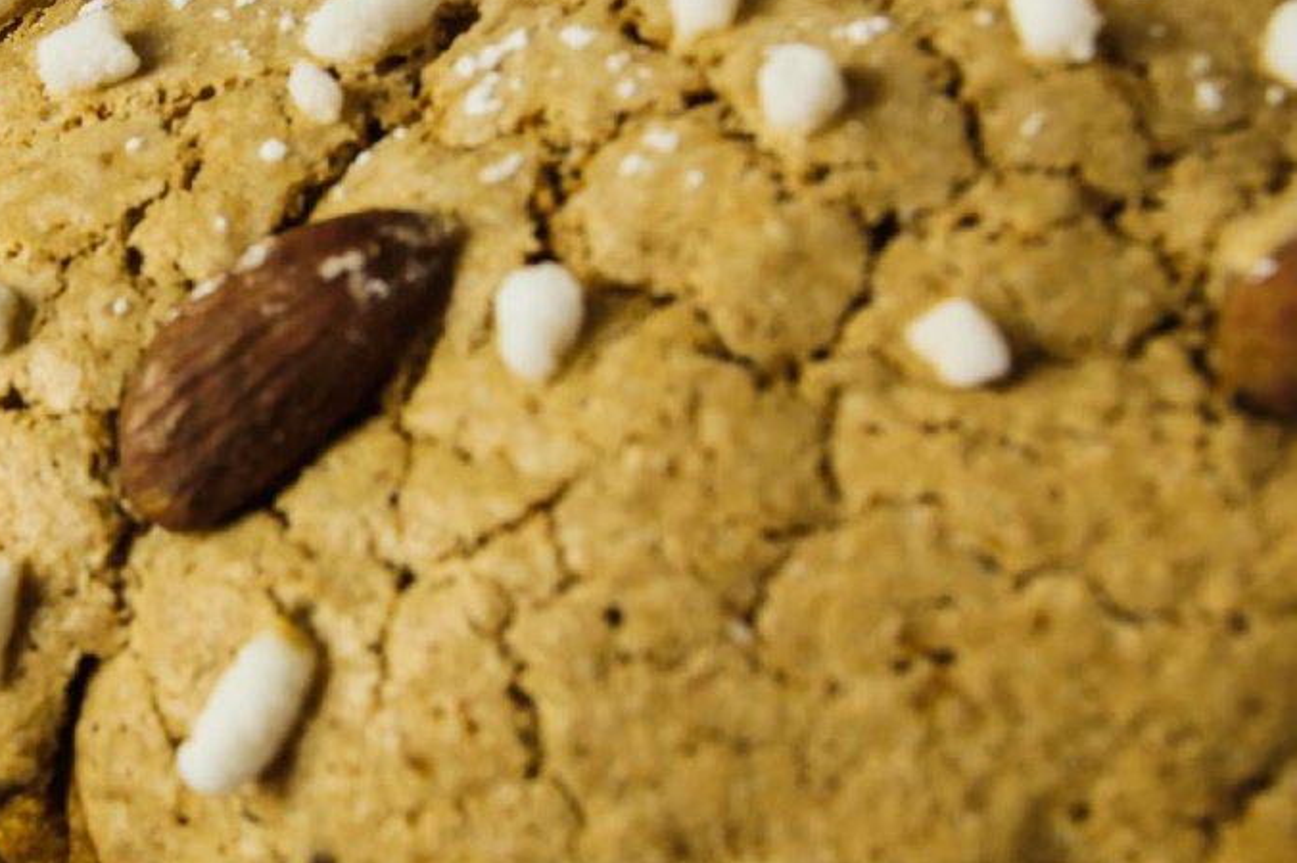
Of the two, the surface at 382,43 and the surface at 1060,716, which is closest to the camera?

the surface at 1060,716

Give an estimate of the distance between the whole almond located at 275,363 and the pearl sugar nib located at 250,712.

1.9 cm

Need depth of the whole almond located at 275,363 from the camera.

14.0 cm

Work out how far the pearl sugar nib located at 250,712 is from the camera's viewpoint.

13.6 cm

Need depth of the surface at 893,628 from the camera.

13.1 cm

